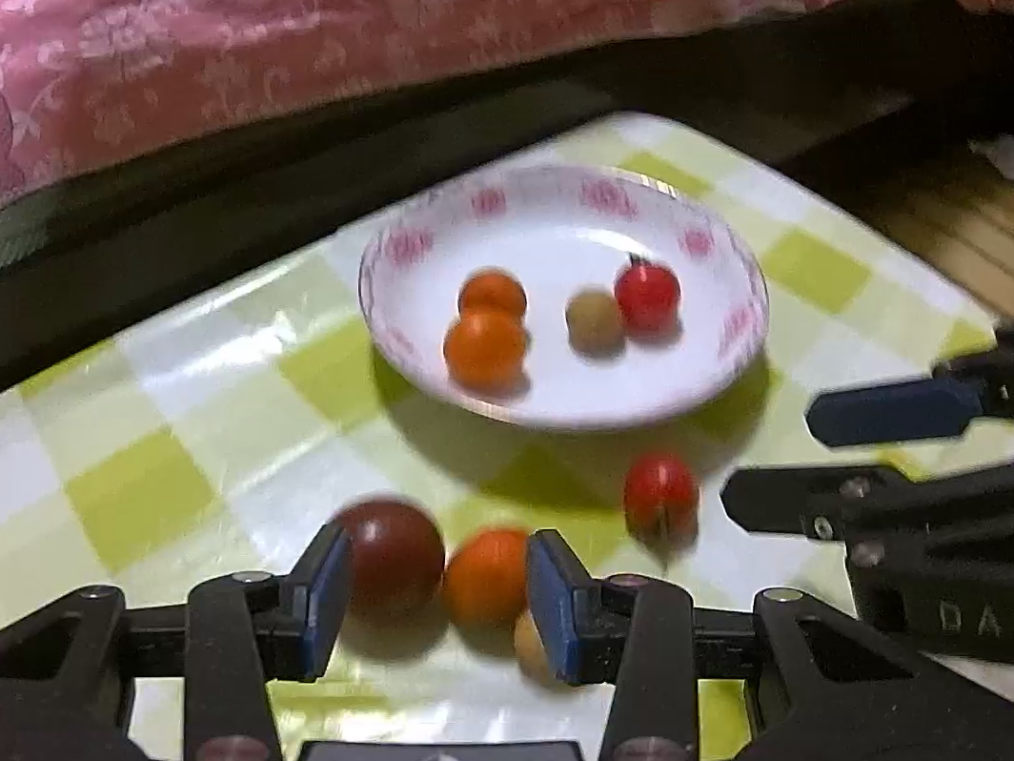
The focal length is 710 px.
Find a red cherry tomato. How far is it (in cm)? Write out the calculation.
Pixel: (648, 296)
Edge pixels: (639, 334), (652, 262)
Apparent span = sqrt((652 - 639)^2 + (334 - 262)^2) = 73 px
True span ≈ 3.3 cm
Distance = focal length * true span / apparent span = 710 * 3.3 / 73 = 32.1 cm
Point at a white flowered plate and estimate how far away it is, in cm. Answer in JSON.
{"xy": [563, 226], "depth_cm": 36.1}
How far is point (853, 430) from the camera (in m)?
0.182
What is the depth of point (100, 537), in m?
0.251
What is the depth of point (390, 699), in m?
0.207
